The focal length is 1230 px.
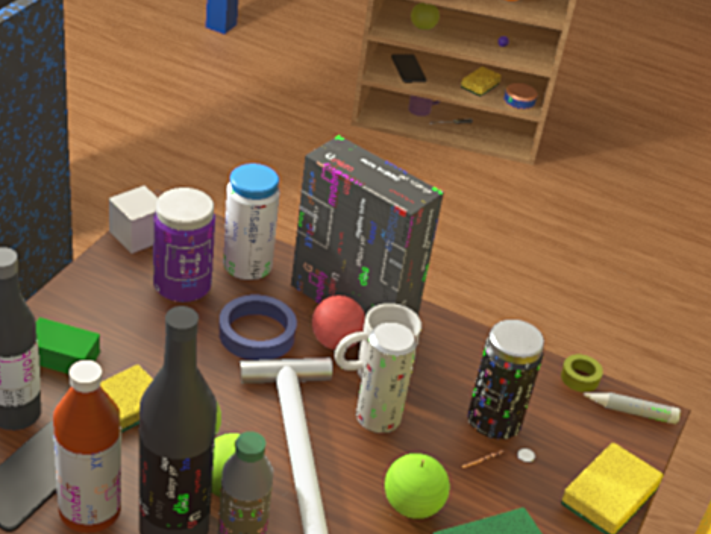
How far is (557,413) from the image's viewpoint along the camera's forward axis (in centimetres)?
150.7

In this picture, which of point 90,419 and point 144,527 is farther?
point 144,527

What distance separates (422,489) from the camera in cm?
131.3

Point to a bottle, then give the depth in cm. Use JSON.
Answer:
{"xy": [176, 443], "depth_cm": 116.6}

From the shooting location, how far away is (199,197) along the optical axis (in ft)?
5.04

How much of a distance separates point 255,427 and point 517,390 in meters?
0.30

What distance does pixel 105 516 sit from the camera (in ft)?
4.18

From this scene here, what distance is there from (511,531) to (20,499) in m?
0.53

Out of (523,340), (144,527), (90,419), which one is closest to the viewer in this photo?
(90,419)

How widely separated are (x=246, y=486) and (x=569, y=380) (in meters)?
0.50

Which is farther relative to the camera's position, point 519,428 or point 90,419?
point 519,428

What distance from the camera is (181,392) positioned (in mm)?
1146

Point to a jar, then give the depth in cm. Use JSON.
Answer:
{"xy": [505, 380], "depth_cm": 139.3}

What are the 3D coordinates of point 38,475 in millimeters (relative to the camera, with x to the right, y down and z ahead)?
(-346, 228, 1322)

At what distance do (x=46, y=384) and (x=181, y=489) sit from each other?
31.1 cm

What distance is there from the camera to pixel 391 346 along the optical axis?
4.479 feet

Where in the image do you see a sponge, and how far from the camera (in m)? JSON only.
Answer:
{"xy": [611, 490], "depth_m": 1.386}

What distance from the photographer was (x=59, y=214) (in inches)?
73.27

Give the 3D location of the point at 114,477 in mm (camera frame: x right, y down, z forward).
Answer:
(-248, 216, 1251)

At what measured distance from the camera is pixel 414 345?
4.512 feet
